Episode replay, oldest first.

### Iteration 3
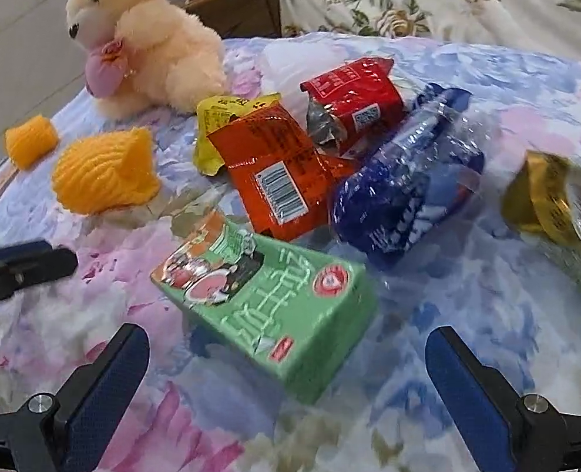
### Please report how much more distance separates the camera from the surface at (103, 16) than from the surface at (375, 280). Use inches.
The extra depth of the surface at (103, 16) over the surface at (375, 280) is 4.3 inches.

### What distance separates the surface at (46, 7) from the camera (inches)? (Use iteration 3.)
The estimated depth of the surface at (46, 7) from the camera is 39.3 inches.

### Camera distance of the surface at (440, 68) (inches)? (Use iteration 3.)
Measured from the camera, the surface at (440, 68) is 10.4 inches away.


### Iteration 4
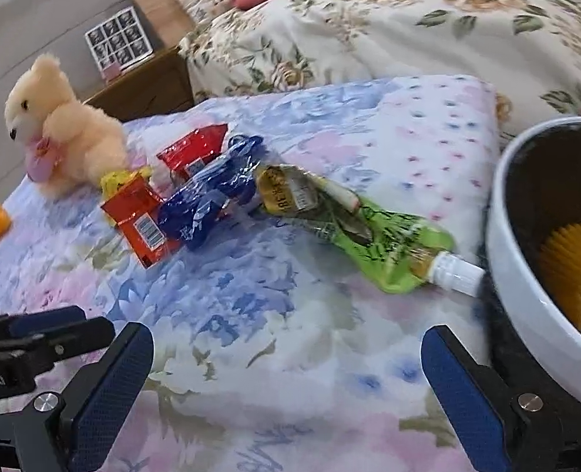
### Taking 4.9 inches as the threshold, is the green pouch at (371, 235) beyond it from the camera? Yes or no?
Yes.

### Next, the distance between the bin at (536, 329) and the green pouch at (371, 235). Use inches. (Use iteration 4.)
The bin at (536, 329) and the green pouch at (371, 235) are 3.9 inches apart.

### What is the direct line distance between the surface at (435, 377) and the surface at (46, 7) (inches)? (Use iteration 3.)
A string stretched from the surface at (435, 377) to the surface at (46, 7) would measure 66.2 inches.

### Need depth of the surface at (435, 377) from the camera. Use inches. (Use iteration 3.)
The surface at (435, 377) appears at a camera distance of 4.0 inches.

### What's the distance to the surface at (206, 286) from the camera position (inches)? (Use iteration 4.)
The depth at the surface at (206, 286) is 9.2 inches.

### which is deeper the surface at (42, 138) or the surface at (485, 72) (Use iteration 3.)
Of the surface at (42, 138) and the surface at (485, 72), the one farther from the camera is the surface at (42, 138).

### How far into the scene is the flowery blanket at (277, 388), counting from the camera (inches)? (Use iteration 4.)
The flowery blanket at (277, 388) is at a depth of 6.5 inches.

